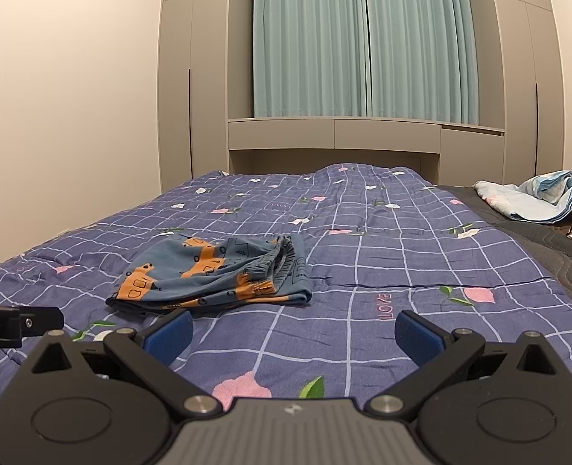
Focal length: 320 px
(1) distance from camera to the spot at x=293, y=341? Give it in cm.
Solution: 24.8 centimeters.
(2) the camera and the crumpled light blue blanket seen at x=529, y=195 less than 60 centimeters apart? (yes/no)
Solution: No.
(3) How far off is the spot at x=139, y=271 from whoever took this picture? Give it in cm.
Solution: 35.8 centimeters.
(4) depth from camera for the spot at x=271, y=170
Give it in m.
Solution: 2.113 meters.
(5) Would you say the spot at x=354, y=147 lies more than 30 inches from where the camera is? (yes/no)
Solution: Yes.
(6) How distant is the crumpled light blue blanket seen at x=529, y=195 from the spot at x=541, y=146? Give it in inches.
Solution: 44.3 inches.
